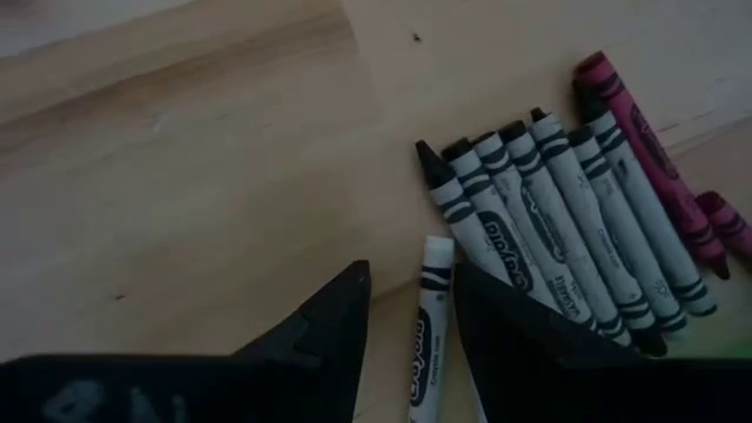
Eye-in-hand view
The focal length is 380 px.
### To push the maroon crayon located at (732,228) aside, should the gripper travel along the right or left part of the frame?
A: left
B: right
B: right

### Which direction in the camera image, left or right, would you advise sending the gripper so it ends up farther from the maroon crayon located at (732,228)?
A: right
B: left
B: left

